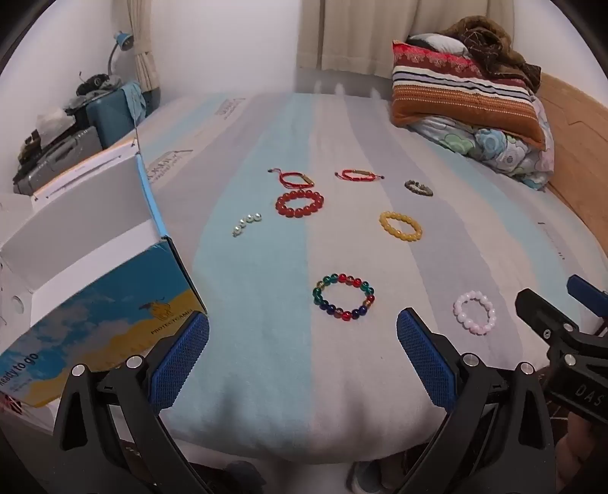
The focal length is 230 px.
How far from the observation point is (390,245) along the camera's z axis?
0.999 feet

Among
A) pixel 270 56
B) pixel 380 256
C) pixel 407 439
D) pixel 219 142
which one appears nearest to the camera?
pixel 407 439

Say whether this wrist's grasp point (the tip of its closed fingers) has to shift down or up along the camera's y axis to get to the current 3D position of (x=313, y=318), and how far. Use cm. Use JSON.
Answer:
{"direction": "down", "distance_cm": 3.2}

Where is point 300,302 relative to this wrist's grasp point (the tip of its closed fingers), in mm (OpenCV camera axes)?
(-2, 18, 109)

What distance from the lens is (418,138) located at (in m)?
0.686

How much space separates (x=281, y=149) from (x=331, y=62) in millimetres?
760

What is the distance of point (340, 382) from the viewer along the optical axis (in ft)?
0.589

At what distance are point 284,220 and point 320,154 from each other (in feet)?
0.800

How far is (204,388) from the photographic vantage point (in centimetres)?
16.6

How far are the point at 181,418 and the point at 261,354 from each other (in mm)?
98

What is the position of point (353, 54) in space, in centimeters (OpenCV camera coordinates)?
(24.2, -93.8, 80.2)

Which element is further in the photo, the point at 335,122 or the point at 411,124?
the point at 411,124

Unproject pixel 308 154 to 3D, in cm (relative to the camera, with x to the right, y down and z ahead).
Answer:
(1.4, -21.4, 48.7)

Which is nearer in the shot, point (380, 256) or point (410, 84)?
point (380, 256)

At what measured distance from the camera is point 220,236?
299 millimetres

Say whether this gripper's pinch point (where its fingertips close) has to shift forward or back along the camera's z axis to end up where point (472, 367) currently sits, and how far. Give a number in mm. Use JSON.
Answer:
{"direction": "back", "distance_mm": 73}

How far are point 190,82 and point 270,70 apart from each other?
1.511 ft

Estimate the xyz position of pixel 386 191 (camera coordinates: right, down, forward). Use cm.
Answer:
(15.4, -10.9, 39.9)

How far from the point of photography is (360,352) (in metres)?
0.200

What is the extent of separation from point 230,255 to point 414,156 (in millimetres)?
539

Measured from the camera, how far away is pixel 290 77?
0.979 meters

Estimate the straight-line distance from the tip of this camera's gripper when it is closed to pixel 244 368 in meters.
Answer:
0.101

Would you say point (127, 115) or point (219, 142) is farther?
point (127, 115)

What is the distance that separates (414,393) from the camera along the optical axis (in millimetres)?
167

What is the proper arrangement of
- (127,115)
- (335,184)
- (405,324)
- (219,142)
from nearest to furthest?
(405,324)
(335,184)
(219,142)
(127,115)

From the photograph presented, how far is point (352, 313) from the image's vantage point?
230 millimetres
